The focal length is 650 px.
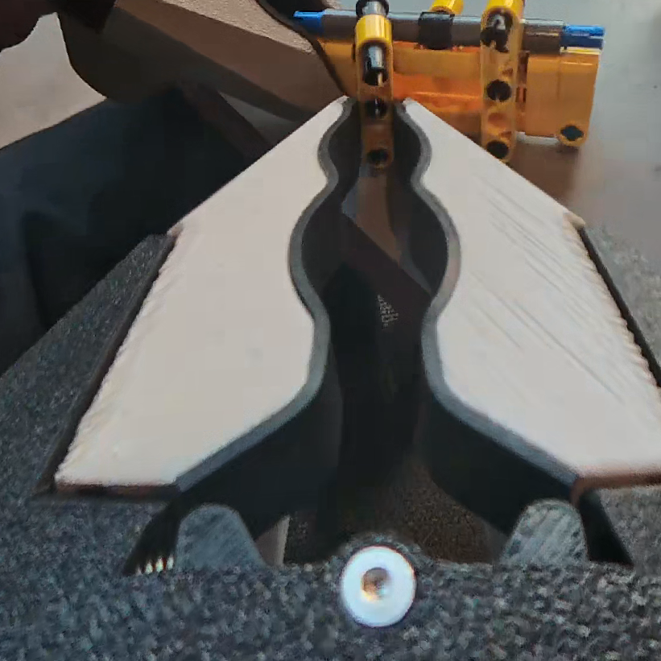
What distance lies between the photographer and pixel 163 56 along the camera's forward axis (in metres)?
0.135

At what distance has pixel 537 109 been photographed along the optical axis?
13.7 cm

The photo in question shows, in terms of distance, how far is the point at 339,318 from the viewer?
148 mm

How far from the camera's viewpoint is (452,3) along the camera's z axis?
0.134m

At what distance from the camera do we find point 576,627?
0.180ft
